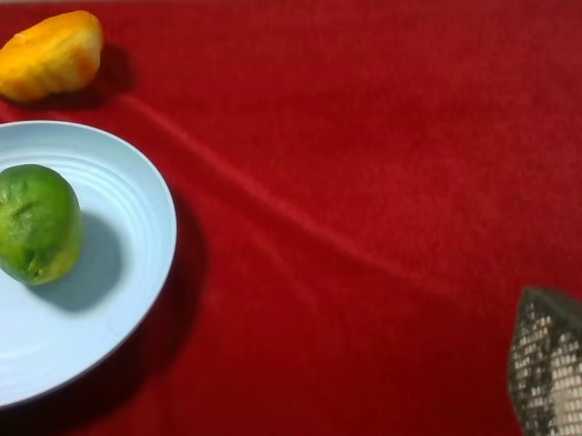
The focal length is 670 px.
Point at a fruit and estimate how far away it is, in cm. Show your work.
Location: (32, 225)
Endpoints: (20, 165), (43, 282)
Size in the image = √((43 - 20)² + (282 - 165)²) = 119 px
Physical size ≈ 7.5 cm
Depth = focal length × physical size / size in the image = 670 × 7.5 / 119 = 42.2 cm
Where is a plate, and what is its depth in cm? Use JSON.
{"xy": [52, 330], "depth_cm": 41.5}
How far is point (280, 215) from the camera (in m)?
0.476
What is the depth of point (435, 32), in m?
0.617
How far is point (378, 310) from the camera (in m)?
0.422
